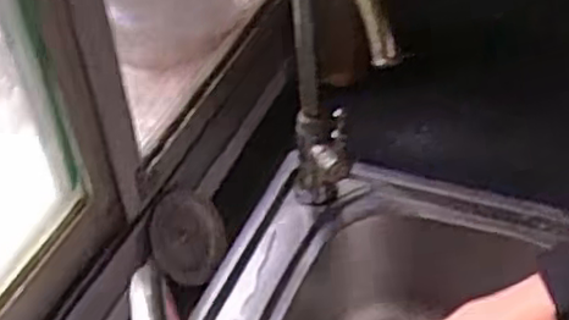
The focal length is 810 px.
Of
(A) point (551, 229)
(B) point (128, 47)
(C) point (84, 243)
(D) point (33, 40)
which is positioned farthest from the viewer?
(B) point (128, 47)

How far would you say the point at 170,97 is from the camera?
0.892 m

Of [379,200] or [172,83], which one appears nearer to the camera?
[379,200]

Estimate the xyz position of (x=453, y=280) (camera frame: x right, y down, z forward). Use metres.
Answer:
(0.194, 0.138, 0.949)

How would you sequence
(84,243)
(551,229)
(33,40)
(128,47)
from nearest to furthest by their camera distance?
1. (33,40)
2. (84,243)
3. (551,229)
4. (128,47)

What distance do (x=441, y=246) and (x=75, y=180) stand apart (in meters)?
0.473

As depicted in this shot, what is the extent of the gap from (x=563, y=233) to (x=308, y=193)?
0.783 ft

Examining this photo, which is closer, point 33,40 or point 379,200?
point 33,40

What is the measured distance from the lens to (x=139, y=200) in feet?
2.304

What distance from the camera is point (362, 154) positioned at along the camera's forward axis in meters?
0.885

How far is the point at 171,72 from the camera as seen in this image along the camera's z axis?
0.890 meters

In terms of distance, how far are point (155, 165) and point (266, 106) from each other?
17.0cm

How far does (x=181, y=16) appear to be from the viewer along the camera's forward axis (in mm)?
861

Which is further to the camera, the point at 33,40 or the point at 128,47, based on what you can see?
the point at 128,47

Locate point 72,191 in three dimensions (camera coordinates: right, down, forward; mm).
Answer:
(-171, 25, 650)

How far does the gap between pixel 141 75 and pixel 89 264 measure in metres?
0.267

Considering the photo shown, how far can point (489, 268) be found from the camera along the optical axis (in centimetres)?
94.8

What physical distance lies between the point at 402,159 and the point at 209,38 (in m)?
0.250

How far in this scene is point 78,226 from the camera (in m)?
0.660

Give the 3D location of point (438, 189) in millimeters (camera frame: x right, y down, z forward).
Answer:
(150, 29, 801)

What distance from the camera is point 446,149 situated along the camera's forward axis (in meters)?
0.902

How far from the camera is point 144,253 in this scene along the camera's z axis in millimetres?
702
